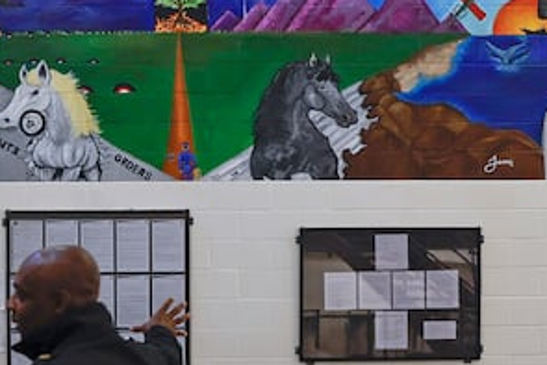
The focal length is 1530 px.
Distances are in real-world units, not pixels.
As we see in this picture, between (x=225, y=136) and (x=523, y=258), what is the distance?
1.71 m

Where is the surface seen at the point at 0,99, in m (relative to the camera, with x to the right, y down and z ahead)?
(-1.42, -0.44, 7.94)

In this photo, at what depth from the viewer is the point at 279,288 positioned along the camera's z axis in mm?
8052

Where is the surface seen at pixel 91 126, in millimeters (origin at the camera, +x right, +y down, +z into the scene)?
(-952, -292, 7982)

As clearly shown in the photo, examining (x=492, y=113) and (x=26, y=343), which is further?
(x=492, y=113)

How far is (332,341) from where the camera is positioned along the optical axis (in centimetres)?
805

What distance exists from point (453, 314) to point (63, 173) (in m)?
2.18

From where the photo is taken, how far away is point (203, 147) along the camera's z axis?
26.4 feet

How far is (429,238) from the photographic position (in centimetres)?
815

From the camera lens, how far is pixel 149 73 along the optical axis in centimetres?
802

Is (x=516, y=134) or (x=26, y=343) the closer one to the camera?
(x=26, y=343)

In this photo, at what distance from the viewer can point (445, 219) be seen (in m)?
8.17

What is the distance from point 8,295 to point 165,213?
0.93 meters

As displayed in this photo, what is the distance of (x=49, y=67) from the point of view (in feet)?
26.2

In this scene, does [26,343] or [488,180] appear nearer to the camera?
[26,343]

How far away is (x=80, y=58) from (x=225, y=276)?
4.52ft

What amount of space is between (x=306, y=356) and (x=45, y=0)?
7.61 ft

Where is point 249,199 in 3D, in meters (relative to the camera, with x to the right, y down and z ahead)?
(-0.13, 0.09, 8.05)

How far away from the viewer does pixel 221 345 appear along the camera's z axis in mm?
8017

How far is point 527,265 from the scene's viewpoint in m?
8.21

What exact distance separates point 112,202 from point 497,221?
2.04 metres
